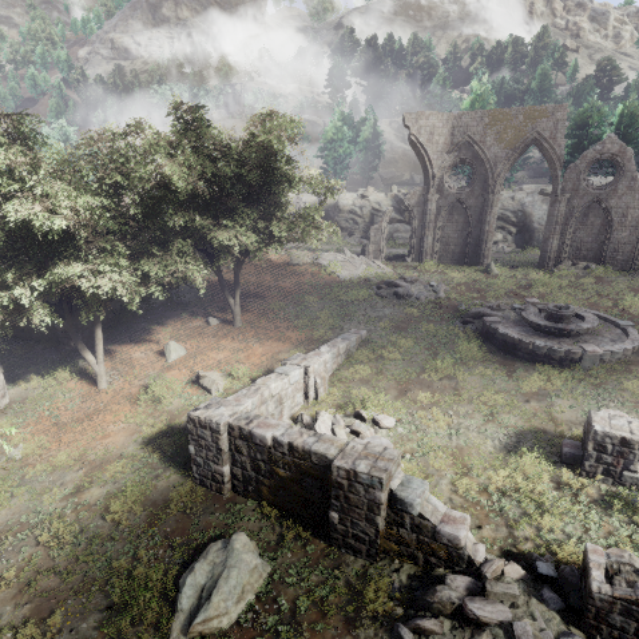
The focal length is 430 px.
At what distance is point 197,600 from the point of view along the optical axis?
29.1ft

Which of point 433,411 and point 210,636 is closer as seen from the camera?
point 210,636

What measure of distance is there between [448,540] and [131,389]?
44.6 feet

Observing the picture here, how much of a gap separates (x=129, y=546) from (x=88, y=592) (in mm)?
1397

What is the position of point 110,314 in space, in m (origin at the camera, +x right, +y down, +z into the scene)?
(-11.28, -0.19, 22.72)

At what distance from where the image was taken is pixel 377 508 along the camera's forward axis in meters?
9.43

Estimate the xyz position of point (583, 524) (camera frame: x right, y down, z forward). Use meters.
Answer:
(6.65, 5.20, 10.58)

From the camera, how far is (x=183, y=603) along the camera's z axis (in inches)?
345

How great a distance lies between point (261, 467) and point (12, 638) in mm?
6339

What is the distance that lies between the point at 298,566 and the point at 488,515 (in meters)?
5.15

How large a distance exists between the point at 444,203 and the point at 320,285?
1097 centimetres

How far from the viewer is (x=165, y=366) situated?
18.9m

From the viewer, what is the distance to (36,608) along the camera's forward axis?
889 centimetres

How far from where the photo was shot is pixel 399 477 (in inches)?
392

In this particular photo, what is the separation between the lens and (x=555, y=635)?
25.4 feet

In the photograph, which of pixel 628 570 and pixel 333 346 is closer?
pixel 628 570

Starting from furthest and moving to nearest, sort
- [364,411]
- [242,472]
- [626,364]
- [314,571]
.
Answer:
[626,364] > [364,411] > [242,472] > [314,571]

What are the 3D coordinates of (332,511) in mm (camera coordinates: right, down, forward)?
(303, 4707, 10057)

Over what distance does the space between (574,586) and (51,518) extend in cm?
1317

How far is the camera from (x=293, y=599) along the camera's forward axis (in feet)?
30.0

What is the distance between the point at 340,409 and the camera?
15.6 metres

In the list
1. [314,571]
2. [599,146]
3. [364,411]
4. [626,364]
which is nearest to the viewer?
[314,571]

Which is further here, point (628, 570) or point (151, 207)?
point (151, 207)
